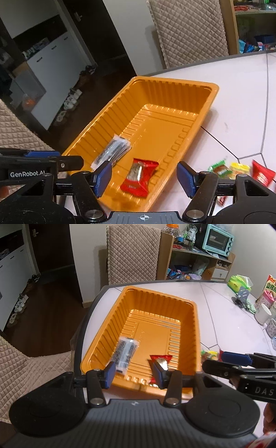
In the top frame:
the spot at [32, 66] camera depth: 183.1 centimeters
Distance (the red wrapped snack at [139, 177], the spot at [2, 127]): 75.3 centimeters
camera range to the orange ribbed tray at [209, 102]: 27.0 centimeters
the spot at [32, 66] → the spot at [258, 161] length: 232.2 centimeters
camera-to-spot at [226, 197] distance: 20.5 centimeters
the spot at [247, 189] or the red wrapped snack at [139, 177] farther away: the red wrapped snack at [139, 177]
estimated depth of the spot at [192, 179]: 9.5 centimeters
